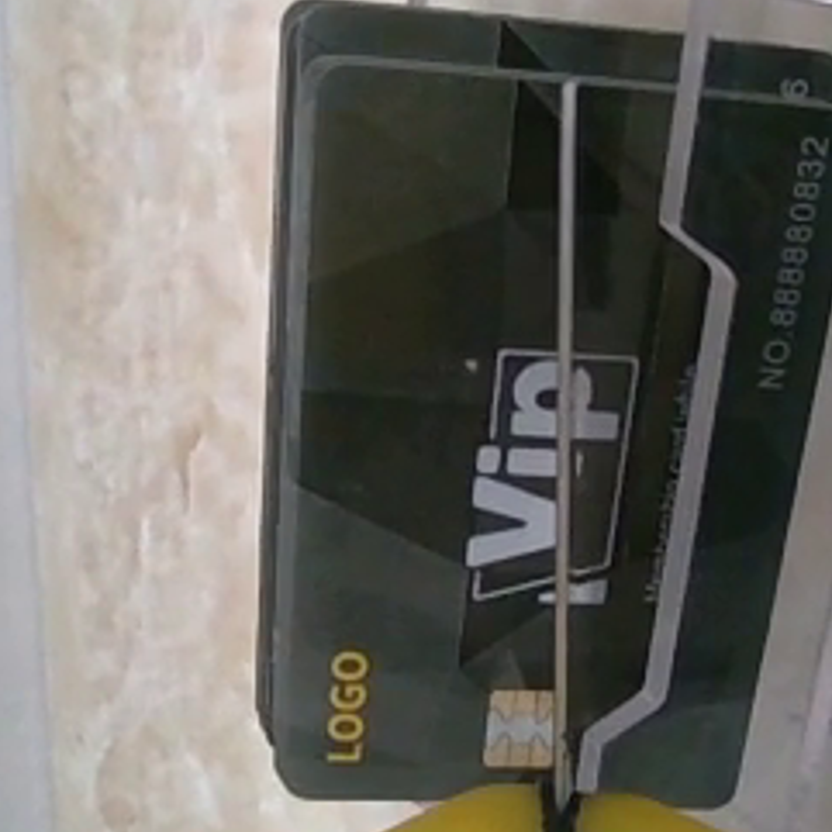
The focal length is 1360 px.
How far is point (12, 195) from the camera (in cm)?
42.9
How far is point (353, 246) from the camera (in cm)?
13.4
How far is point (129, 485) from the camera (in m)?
0.382
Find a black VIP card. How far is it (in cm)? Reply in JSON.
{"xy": [419, 378], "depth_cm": 13.9}
